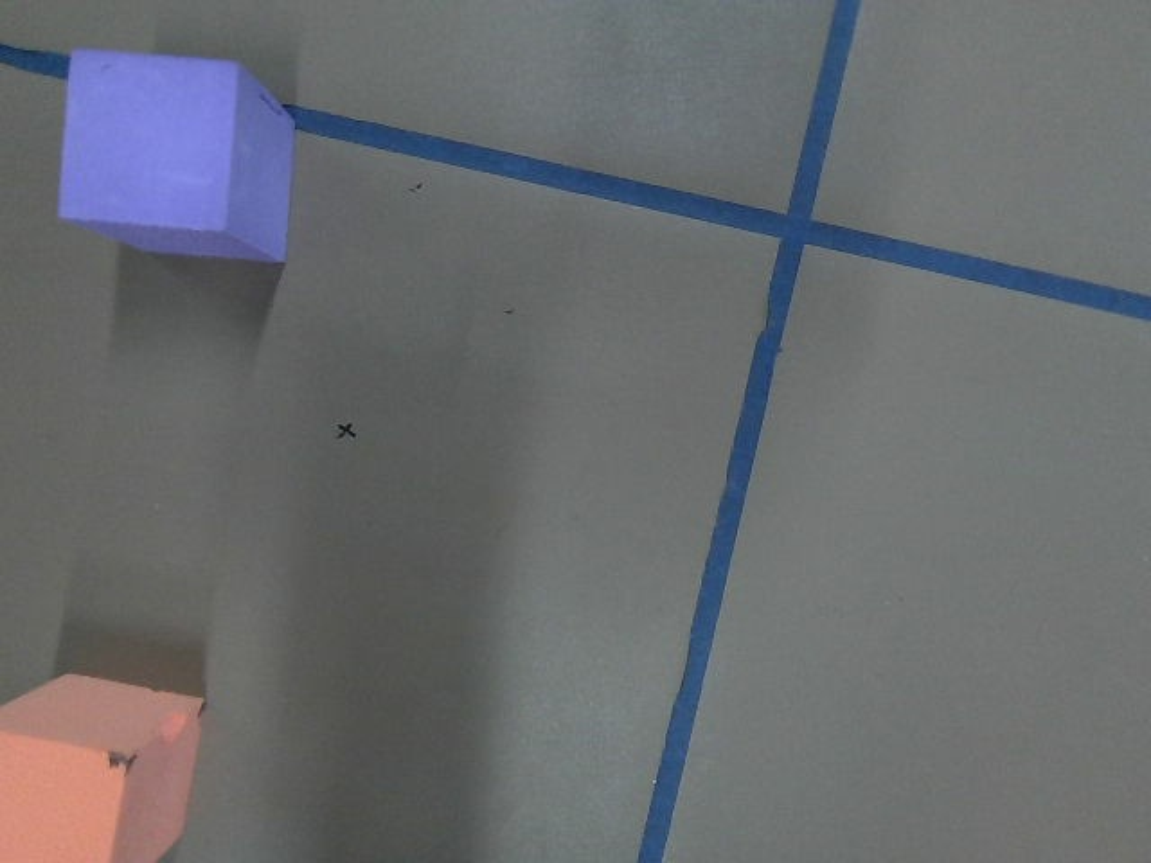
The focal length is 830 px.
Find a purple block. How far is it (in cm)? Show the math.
Position in the image: (177, 142)
Edges: (170, 252), (185, 58)
Size in the image = √((185 − 170)² + (252 − 58)²) = 195 px
True size ≈ 7.4 cm
Distance = focal length × true size / size in the image = 830 × 7.4 / 195 = 31.5 cm
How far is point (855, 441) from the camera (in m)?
0.35
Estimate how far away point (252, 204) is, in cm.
31.3
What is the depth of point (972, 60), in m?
0.35
